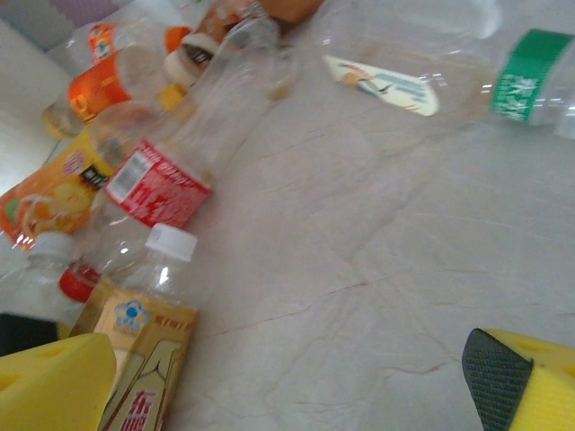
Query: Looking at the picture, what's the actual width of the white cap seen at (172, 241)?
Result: 0.017 m
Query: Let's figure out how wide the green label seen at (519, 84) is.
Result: 0.017 m
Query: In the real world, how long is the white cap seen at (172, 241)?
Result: 0.028 m
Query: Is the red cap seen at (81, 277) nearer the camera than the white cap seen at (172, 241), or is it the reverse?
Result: The white cap
